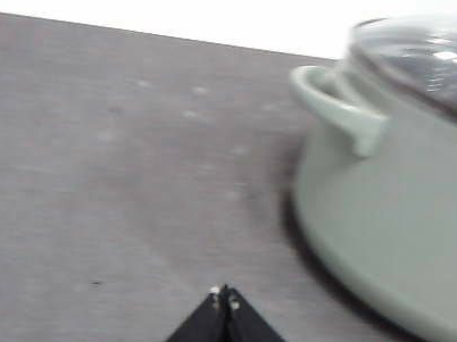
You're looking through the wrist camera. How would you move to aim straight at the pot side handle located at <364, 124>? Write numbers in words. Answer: Right by seven centimetres; up by two centimetres.
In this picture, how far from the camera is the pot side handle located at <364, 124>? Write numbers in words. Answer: Twenty-seven centimetres.
